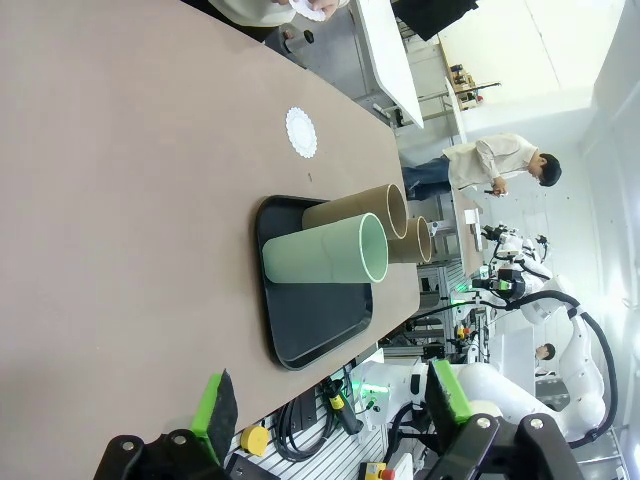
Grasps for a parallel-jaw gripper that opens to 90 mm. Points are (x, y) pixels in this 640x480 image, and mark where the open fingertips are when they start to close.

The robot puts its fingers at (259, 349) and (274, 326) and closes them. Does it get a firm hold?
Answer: No

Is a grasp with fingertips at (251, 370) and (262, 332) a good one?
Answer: No

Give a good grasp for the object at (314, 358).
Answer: [[307, 343], [311, 371]]

